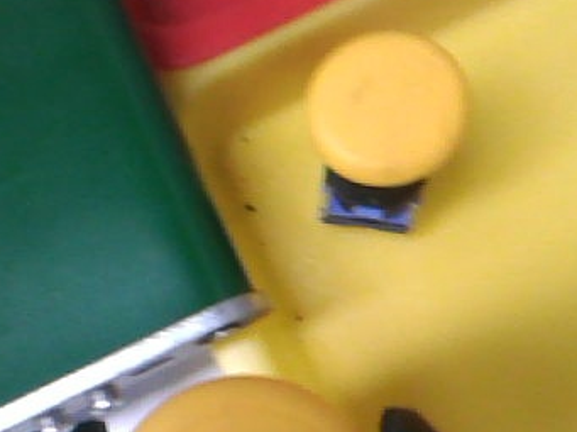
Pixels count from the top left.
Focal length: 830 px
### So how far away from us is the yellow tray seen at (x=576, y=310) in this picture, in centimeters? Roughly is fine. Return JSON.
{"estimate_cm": 26}

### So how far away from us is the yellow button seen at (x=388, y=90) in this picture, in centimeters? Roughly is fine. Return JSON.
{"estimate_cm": 20}

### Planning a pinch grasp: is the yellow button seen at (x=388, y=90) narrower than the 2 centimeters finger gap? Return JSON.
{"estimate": false}

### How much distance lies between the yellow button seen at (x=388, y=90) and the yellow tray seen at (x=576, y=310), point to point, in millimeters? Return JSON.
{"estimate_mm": 107}

